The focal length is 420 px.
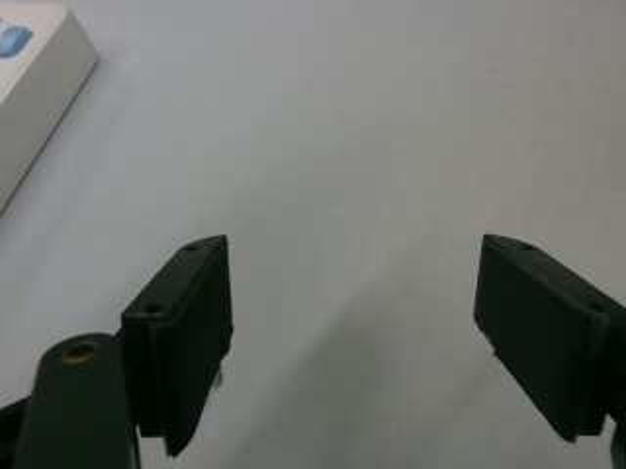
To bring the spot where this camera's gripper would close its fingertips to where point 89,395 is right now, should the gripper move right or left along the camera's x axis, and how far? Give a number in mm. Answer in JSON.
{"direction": "left", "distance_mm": 43}

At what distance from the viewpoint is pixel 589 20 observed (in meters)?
0.206

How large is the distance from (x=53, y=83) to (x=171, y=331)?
7.43 inches

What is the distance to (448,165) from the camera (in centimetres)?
17.2

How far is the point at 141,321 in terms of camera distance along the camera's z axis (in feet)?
0.222

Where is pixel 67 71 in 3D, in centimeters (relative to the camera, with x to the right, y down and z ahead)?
(-12.0, -8.0, 20.8)

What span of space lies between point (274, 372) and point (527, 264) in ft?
0.289

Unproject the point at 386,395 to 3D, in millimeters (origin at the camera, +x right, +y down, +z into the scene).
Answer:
(23, 50, 132)

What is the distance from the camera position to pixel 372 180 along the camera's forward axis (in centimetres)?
17.2

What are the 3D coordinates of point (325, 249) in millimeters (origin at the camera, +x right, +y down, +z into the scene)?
(5, 5, 159)

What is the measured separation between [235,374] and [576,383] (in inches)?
4.00

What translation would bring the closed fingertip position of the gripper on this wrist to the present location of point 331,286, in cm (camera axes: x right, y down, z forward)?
(-0.6, 1.2, 3.9)

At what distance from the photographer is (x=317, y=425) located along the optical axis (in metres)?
0.130

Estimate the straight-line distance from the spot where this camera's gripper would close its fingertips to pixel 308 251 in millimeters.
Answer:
49

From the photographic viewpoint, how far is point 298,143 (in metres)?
0.186

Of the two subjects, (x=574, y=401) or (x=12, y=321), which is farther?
(x=12, y=321)

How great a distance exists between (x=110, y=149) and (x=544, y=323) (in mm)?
190

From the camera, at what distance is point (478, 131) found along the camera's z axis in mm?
178

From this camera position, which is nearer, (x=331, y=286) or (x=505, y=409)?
(x=505, y=409)

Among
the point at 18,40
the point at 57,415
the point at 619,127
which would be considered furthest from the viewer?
the point at 18,40

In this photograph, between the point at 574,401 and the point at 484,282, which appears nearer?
the point at 574,401

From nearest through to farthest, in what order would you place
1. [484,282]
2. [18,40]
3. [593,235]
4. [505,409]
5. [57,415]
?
[57,415], [484,282], [505,409], [593,235], [18,40]

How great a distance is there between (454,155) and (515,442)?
4.21 inches

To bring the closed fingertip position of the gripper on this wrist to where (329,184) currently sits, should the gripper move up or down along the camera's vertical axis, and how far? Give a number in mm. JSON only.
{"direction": "up", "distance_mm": 27}

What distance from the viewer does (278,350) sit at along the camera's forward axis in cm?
14.3

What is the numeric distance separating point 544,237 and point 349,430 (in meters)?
0.096

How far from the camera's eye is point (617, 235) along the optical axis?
0.149 m
